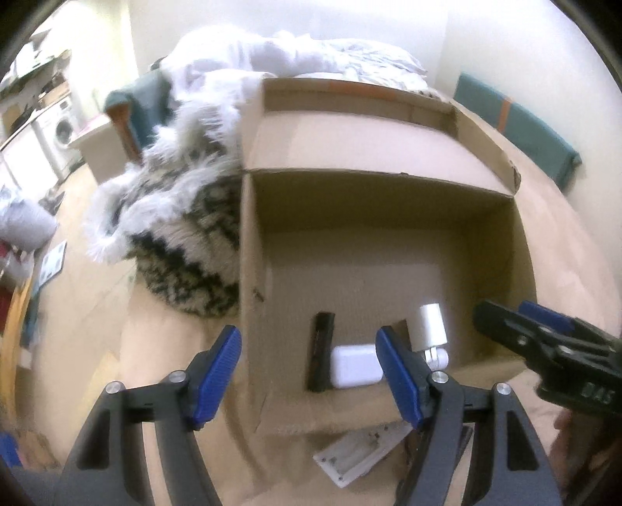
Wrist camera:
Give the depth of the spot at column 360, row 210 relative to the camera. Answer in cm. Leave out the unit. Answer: 22.7
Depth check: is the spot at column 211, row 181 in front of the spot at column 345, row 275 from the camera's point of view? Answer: Yes.
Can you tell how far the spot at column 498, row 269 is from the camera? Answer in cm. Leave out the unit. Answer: 22.2
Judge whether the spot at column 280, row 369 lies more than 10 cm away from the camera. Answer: Yes.
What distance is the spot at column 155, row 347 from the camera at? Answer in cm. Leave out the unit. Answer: 22.4
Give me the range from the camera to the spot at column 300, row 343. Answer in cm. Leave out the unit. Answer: 23.1
